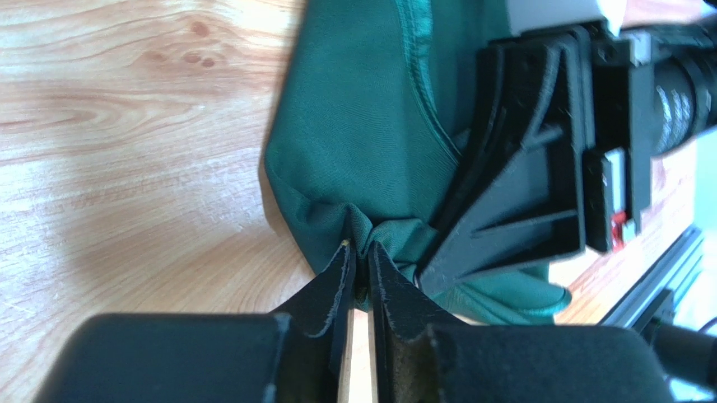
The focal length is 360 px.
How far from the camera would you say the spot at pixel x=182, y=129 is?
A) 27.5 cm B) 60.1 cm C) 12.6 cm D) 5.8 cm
C)
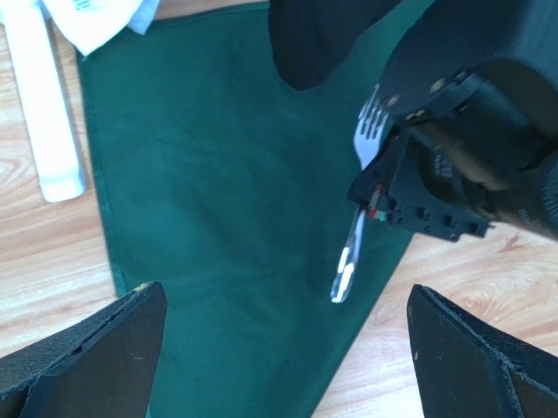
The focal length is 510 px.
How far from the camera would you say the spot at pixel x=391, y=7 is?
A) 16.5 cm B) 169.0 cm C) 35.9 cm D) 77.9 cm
C)
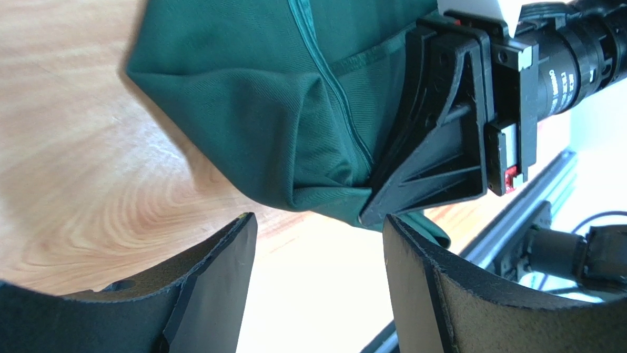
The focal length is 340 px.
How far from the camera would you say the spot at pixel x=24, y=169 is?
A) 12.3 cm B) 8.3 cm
A)
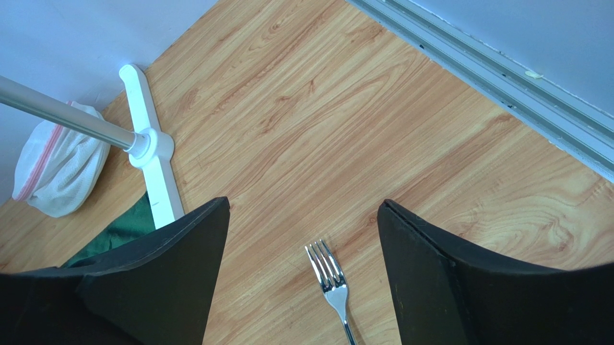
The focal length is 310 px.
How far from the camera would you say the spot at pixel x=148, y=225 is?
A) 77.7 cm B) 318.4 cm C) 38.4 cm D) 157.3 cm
C)
